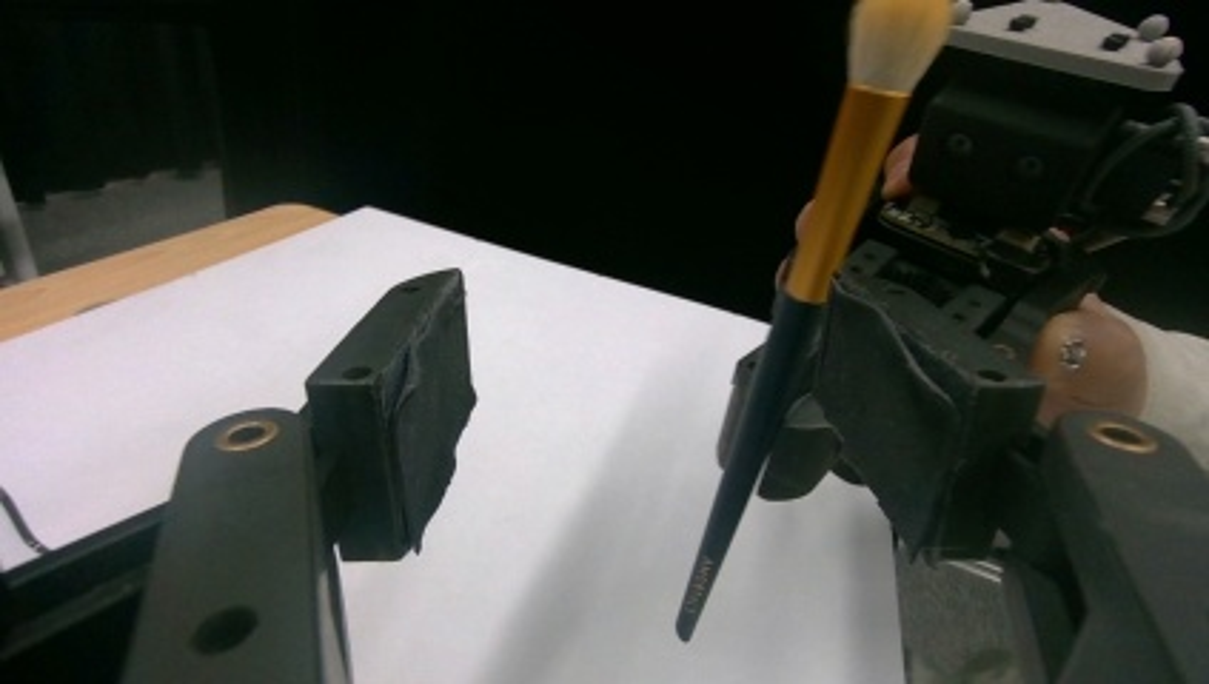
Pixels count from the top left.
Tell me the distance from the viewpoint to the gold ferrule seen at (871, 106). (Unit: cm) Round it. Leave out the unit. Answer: 9
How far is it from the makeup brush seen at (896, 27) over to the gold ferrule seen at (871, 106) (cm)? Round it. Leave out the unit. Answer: 1
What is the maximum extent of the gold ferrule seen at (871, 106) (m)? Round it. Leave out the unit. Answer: 0.03
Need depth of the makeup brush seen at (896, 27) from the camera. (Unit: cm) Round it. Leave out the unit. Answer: 8
